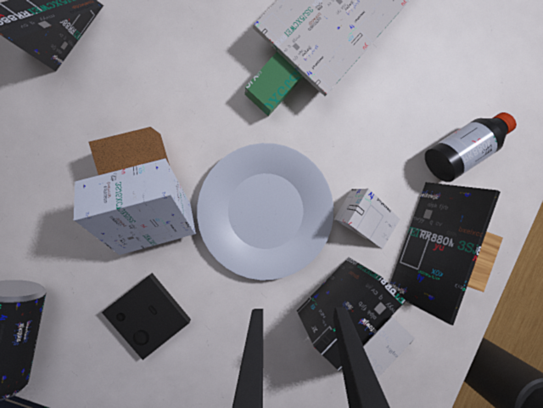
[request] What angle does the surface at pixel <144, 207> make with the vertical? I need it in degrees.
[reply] 33
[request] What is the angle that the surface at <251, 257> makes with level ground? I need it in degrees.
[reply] 21
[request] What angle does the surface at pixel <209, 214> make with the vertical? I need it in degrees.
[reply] 74
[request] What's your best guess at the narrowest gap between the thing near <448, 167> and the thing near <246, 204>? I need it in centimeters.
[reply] 14.4
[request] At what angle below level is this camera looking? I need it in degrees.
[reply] 84
